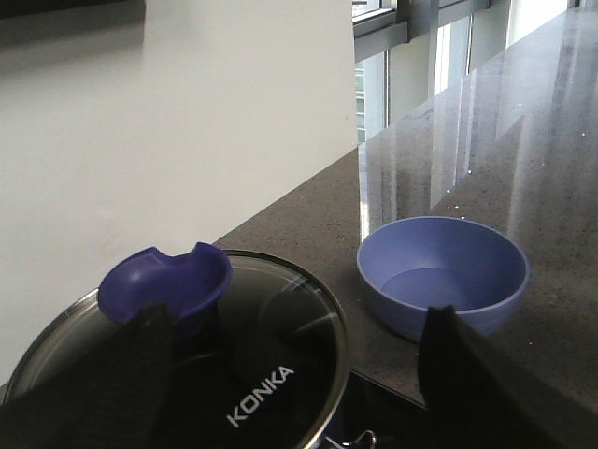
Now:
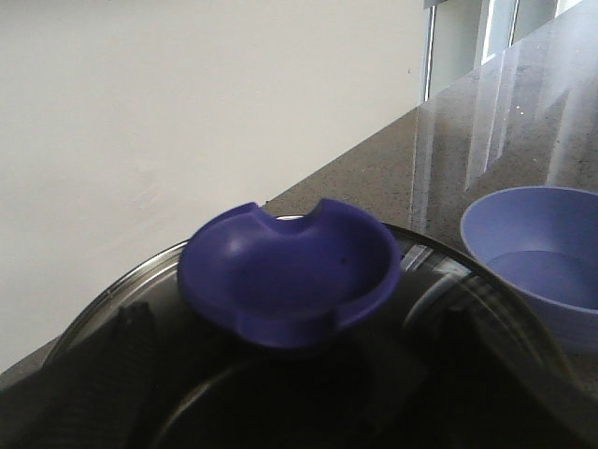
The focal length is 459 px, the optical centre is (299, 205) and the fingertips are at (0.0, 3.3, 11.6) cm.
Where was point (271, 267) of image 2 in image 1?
[160, 287]
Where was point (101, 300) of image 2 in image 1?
[61, 318]
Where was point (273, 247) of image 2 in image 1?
[164, 275]
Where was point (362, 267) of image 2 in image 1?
[211, 284]
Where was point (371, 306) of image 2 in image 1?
[200, 305]
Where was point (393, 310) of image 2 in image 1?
[248, 310]
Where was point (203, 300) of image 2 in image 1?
[111, 310]
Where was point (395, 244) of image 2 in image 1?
[229, 269]
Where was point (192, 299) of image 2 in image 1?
[106, 310]
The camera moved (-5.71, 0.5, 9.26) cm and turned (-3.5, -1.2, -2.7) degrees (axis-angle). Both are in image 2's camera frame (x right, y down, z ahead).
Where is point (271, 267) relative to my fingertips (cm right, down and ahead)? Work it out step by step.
Same point in image 1: (160, 287)
Lens distortion: small
Without the rotation = (160, 287) rotated by (3.5, 1.2, 2.7) degrees = (169, 252)
Shift in x = 169 - 271 = -102 px
Pixels from centre = 169 - 299 = -130 px
Depth = (focal length × move right - pixels from centre × move ahead) / shift = (459 × (-5.71) - (-130) × 9.26) / (-102) = (-2620.89 - (-1203.8)) / (-102) = -1417.09 / (-102) = 13.9 cm
Right of the camera = (x - centre x) × depth / focal length = (271 - 299) × 13.9 / 459 = -0.8 cm
Down from the camera = (y - centre y) × depth / focal length = (267 - 205) × 13.9 / 459 = 1.9 cm
From the fingertips = (right, down, depth) - fingertips = (-0.8, 1.9, 13.9) - (0.0, 3.3, 11.6) = (-0.8, -1.4, 2.3) cm
Would the fingertips close on that exact spot? no
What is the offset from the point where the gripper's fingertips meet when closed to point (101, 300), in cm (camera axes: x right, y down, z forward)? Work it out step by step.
Same point in image 1: (61, 318)
Lens distortion: small
Without the rotation = (61, 318) rotated by (3.5, 1.2, 2.7) degrees = (72, 277)
Shift in x = 72 - 101 = -29 px
Pixels from centre = 72 - 299 = -227 px
Depth = (focal length × move right - pixels from centre × move ahead) / shift = (459 × (-5.71) - (-227) × 9.26) / (-29) = (-2620.89 - (-2102.02)) / (-29) = -518.87 / (-29) = 17.9 cm
Right of the camera = (x - centre x) × depth / focal length = (101 - 299) × 17.9 / 459 = -7.7 cm
Down from the camera = (y - centre y) × depth / focal length = (300 - 205) × 17.9 / 459 = 3.7 cm
From the fingertips = (right, down, depth) - fingertips = (-7.7, 3.7, 17.9) - (0.0, 3.3, 11.6) = (-7.7, 0.4, 6.3) cm
Would the fingertips close on that exact spot? no
